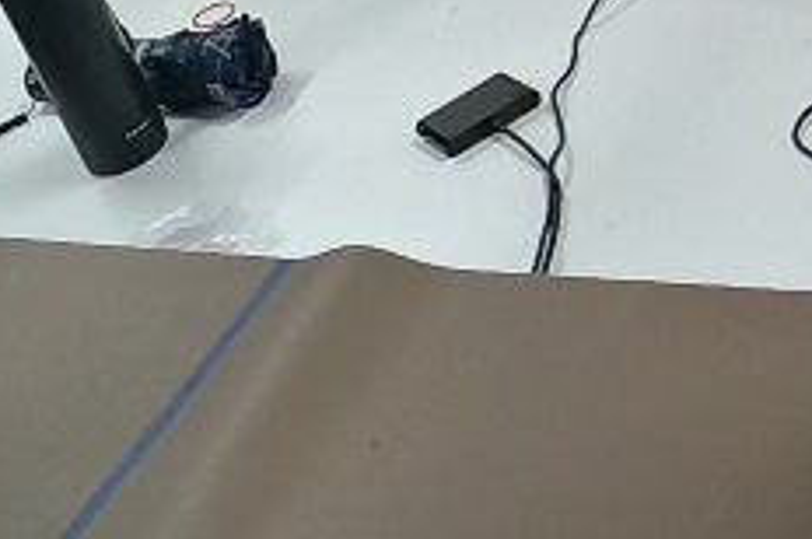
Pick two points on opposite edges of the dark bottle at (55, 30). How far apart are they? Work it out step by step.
Real span ≈ 6.6 cm
Endpoints: (26, 46), (106, 4)
Span in the image = √((106 - 26)² + (46 - 4)²) = 90 px
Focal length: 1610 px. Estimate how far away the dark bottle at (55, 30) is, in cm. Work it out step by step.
Distance from the camera = focal length · real span / span in the image = 1610 · 6.6 / 90 = 118.1 cm
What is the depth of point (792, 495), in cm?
57.8
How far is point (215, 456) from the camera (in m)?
0.734
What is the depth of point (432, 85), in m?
1.145
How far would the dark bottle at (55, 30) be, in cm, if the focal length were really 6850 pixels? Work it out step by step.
Distance from the camera = focal length · real span / span in the image = 6850 · 6.6 / 90 = 502.3 cm
